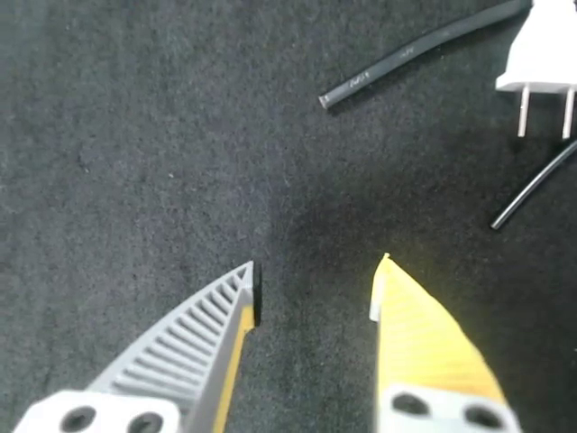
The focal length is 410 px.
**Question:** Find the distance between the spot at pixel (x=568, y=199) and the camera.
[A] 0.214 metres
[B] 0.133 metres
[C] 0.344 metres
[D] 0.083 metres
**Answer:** B

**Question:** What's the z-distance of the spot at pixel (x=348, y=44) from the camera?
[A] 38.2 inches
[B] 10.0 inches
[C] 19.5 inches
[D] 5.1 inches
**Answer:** D

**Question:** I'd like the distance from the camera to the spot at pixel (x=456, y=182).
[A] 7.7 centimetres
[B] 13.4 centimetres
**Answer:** B

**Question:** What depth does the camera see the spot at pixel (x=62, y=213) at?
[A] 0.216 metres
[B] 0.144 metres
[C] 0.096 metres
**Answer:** B

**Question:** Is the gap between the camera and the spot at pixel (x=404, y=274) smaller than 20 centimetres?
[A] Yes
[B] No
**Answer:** A

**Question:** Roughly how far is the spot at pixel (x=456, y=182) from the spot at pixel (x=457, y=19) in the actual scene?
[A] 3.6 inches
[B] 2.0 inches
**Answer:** B

